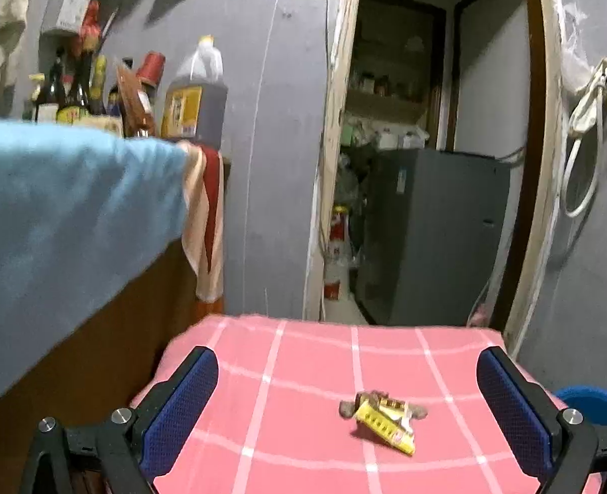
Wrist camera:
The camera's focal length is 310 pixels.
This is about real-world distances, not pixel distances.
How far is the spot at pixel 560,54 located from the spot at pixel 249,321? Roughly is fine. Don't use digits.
one hundred seventeen centimetres
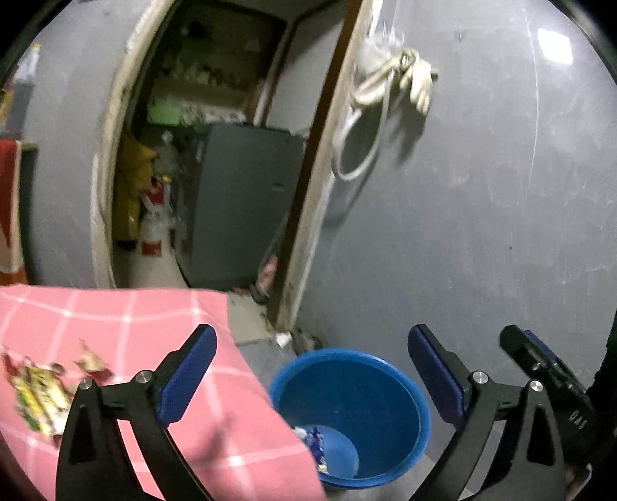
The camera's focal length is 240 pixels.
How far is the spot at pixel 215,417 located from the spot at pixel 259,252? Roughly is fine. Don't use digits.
one hundred nine centimetres
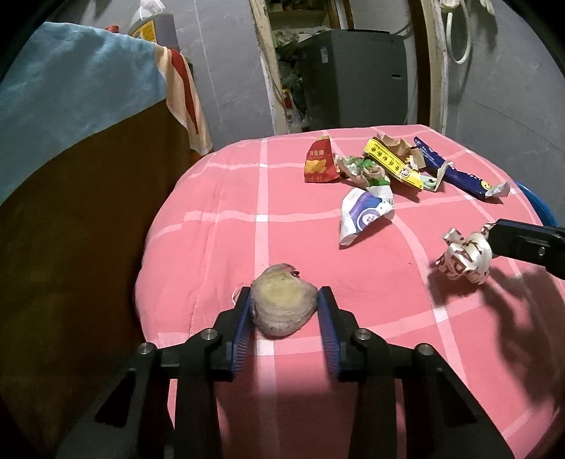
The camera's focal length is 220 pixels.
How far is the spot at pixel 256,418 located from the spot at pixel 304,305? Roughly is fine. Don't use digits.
seven centimetres
